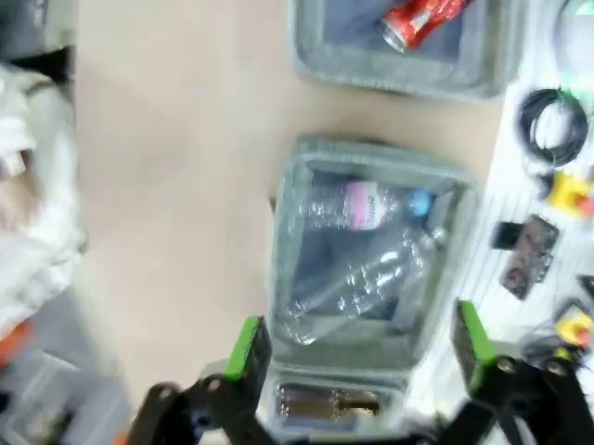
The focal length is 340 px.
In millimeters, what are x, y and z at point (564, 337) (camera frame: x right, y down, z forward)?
(656, 271, 604)

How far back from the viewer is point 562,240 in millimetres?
547

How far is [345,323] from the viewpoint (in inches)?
19.27

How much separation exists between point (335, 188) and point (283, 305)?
0.686ft

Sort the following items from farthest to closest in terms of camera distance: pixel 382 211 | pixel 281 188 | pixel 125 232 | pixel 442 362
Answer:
pixel 442 362 → pixel 125 232 → pixel 382 211 → pixel 281 188

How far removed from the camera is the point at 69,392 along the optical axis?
219.7 centimetres

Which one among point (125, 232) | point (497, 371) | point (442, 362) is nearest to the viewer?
point (497, 371)

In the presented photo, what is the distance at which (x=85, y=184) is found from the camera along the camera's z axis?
449 mm

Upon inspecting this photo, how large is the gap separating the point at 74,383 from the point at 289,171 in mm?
2951

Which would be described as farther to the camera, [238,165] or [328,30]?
[238,165]

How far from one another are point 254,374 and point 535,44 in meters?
0.632

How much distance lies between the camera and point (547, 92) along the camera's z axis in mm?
432

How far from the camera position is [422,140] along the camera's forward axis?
1.260ft

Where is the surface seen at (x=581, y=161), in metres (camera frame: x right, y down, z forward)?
(0.557, -0.129, 0.480)

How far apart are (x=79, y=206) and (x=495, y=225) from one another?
0.736 meters

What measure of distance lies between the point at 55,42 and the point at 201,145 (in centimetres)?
135.4

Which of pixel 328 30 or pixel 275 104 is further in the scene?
pixel 275 104

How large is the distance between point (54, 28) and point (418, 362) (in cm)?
176.3

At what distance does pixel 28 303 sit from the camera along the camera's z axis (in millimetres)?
501

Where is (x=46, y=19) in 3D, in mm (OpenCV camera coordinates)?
(-1148, -954, 1008)

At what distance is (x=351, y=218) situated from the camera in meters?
0.375

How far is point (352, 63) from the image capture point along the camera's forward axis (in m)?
0.343

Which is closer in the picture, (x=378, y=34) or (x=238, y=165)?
(x=378, y=34)
